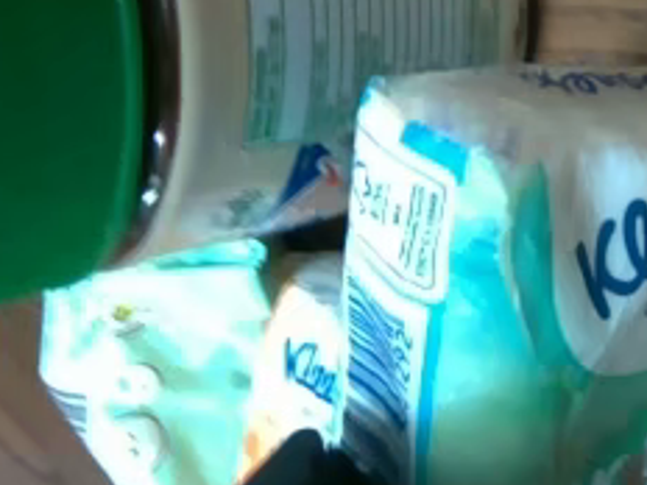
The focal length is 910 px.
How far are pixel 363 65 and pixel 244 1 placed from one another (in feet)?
0.060

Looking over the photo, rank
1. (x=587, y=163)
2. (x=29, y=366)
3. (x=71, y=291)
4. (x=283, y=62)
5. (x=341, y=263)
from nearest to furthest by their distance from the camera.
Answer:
(x=587, y=163)
(x=283, y=62)
(x=341, y=263)
(x=71, y=291)
(x=29, y=366)

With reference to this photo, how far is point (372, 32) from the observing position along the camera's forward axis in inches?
4.33

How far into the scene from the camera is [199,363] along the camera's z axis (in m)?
0.174

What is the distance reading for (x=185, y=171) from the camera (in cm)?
10.3

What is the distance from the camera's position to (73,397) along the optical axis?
8.77 inches

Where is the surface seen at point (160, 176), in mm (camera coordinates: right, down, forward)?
(-16, -7, 101)

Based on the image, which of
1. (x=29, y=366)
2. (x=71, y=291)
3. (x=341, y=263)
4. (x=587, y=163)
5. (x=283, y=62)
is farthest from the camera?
(x=29, y=366)

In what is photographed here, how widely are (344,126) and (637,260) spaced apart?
4.3cm

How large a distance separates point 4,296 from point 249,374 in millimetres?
73

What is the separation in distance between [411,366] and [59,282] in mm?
42

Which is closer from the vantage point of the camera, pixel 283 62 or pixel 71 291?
pixel 283 62

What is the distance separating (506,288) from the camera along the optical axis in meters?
0.079

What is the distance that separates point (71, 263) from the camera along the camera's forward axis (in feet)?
0.340

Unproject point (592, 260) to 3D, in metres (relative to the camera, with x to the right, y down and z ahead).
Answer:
(0.025, 0.002, 0.082)

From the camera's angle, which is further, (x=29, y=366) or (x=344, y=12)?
(x=29, y=366)

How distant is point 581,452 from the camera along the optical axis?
0.092 meters

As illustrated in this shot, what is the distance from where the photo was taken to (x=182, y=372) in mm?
176

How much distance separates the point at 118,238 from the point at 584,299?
5.1cm

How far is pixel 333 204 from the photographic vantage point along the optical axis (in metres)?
0.129

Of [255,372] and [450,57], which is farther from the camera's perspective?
[255,372]

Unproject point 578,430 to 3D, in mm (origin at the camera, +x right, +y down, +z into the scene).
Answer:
(26, 19, 90)
